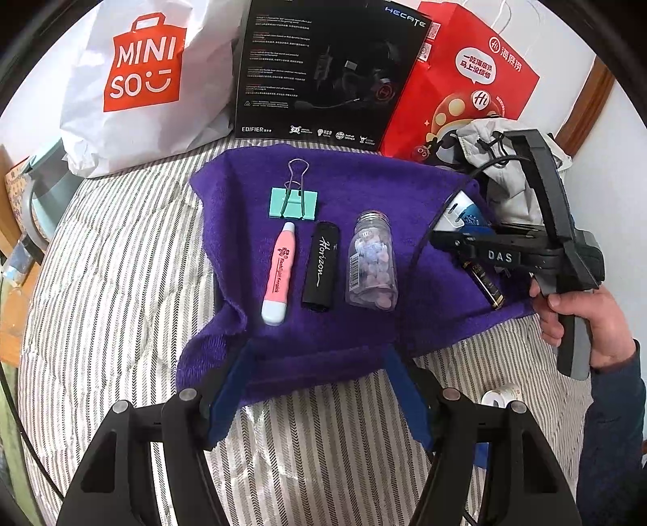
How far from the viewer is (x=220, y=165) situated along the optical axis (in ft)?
0.651

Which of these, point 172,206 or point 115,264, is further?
point 172,206

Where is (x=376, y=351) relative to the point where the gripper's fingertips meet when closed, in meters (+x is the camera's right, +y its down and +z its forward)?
(0.034, 0.008, 0.011)

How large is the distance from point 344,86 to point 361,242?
0.716 ft

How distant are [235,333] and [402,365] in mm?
89

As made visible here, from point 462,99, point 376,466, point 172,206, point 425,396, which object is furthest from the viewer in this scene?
point 462,99

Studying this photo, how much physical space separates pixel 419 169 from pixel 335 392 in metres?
0.274

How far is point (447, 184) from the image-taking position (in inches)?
11.64

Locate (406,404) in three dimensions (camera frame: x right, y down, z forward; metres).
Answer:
(0.033, 0.047, 0.082)

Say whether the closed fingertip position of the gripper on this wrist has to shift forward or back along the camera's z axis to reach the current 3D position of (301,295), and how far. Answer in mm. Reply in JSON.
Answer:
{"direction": "forward", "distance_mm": 48}

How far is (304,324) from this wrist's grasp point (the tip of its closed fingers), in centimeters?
4.6

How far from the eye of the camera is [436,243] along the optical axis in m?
0.238

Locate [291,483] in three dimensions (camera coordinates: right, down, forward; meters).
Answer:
(-0.018, 0.130, 0.120)

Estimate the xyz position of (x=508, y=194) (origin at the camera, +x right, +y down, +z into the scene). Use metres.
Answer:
(0.268, -0.123, 0.261)

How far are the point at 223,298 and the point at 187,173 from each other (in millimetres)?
190

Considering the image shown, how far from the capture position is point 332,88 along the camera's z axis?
24.1 centimetres

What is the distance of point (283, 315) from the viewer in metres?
0.165

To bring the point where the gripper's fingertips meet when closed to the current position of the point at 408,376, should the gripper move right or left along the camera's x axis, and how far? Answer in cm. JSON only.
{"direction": "right", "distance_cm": 3.4}

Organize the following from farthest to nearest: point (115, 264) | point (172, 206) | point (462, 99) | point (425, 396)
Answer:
point (462, 99), point (172, 206), point (115, 264), point (425, 396)

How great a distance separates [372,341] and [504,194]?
1.029 ft

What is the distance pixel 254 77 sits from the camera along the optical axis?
0.701 ft

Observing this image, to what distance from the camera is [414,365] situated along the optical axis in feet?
0.301

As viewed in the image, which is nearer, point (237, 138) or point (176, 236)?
point (176, 236)

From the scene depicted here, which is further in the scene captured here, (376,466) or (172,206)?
(172,206)

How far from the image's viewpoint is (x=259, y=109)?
0.833 ft

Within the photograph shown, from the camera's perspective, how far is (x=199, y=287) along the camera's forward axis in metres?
0.176

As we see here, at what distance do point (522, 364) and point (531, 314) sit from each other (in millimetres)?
83
